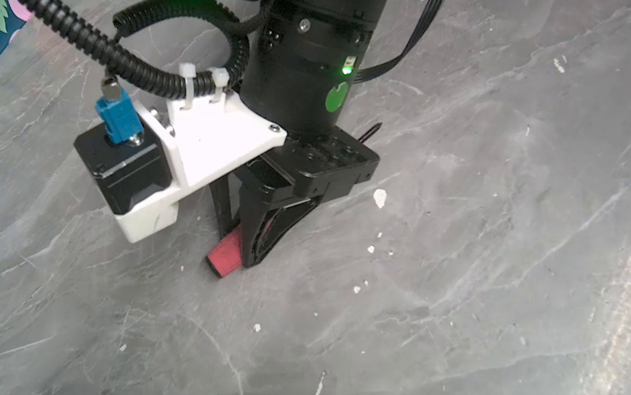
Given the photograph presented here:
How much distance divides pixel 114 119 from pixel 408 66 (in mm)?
251

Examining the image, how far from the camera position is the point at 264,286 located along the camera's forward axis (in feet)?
0.866

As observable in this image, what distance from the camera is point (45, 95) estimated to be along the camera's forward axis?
38.7cm

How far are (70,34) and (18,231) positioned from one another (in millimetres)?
296

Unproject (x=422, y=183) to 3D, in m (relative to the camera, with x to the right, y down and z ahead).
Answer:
(0.069, -0.008, 0.283)

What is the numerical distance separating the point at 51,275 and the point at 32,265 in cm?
2.7

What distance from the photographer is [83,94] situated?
1.238ft

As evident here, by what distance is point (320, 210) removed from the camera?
0.283 m

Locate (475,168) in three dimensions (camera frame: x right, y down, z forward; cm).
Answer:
(10.2, -1.8, 28.4)

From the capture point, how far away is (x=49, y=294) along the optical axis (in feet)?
0.921

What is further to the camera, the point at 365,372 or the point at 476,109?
the point at 476,109

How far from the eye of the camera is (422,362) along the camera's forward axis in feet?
0.776

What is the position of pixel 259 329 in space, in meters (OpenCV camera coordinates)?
(-0.040, 0.084, 0.253)

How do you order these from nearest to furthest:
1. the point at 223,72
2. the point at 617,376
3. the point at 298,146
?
1. the point at 223,72
2. the point at 298,146
3. the point at 617,376

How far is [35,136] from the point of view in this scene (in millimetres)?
362

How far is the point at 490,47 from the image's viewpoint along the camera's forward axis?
323 mm

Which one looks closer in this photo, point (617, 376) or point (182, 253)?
point (617, 376)

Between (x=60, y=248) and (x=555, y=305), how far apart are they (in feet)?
1.189

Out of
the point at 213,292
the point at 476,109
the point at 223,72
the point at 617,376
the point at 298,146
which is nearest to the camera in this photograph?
the point at 223,72

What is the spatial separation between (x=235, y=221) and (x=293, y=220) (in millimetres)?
42

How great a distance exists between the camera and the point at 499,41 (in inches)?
12.78

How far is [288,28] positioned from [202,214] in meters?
0.167

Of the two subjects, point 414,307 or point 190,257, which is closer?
point 414,307
